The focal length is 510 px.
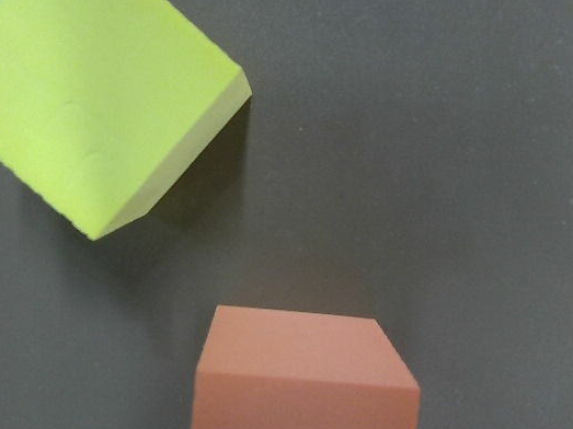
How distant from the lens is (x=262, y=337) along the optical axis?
17.1 centimetres

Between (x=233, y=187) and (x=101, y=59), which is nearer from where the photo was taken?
(x=101, y=59)

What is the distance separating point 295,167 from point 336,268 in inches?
1.69

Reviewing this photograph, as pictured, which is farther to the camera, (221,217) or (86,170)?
(221,217)

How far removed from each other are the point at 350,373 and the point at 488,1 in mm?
145

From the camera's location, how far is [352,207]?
0.199m

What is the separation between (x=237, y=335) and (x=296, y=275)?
0.040 meters

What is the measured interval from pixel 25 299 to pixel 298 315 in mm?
109

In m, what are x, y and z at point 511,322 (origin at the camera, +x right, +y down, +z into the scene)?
(0.089, 0.043, 0.206)

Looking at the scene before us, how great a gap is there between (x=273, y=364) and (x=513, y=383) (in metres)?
0.114

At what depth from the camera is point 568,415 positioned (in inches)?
8.32

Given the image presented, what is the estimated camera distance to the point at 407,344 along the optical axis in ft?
0.675

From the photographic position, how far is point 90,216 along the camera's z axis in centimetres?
13.5

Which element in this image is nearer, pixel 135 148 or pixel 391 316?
pixel 135 148

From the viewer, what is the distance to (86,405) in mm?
205

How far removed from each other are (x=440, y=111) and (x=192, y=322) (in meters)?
0.128

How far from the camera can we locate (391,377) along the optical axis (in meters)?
0.149

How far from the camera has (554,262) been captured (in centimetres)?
20.3

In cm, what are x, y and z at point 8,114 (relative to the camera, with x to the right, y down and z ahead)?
(-7.4, -2.7, 13.1)

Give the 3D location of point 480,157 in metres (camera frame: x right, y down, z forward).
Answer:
(0.075, -0.022, 0.198)

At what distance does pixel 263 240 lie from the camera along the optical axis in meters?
0.199
